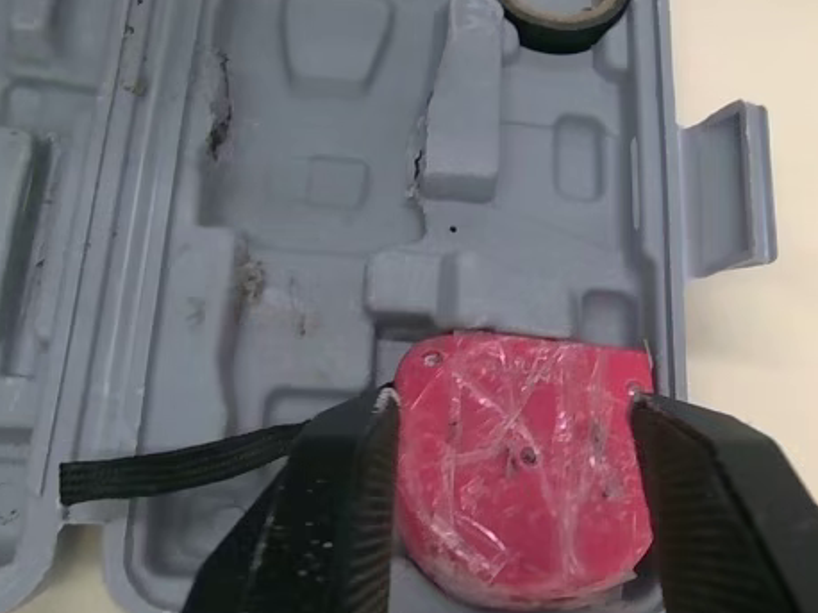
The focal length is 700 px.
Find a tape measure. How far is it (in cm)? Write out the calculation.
Location: (517, 487)
Edge pixels: (523, 336), (523, 610)
Size in the image = 610 - 336 = 274 px
True size ≈ 5.7 cm
Distance from the camera = focal length × true size / size in the image = 700 × 5.7 / 274 = 14.6 cm
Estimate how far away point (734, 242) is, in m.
0.159
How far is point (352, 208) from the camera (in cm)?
17.1
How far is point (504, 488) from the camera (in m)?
0.143
